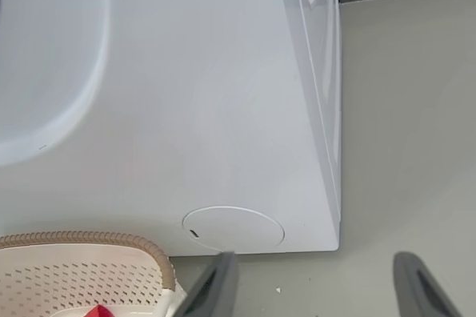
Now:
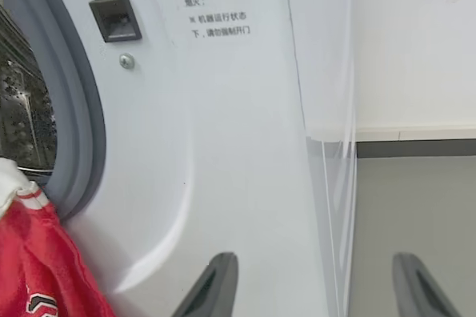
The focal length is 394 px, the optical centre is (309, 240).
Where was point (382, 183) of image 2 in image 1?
[369, 27]
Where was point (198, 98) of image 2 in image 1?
out of view
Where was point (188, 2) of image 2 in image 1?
out of view
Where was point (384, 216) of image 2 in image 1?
[373, 63]
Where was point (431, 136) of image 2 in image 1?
out of view
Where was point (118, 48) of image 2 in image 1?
out of view
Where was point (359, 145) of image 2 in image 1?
out of view
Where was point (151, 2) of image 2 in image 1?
out of view
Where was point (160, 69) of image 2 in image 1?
out of view
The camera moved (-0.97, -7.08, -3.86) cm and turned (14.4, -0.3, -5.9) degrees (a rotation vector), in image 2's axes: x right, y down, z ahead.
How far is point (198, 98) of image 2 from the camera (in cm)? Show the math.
In image 1: out of view, so can't triangulate
Estimated depth ≈ 22.1 cm
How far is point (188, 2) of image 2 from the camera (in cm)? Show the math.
In image 1: out of view, so can't triangulate
Estimated depth ≈ 18.4 cm
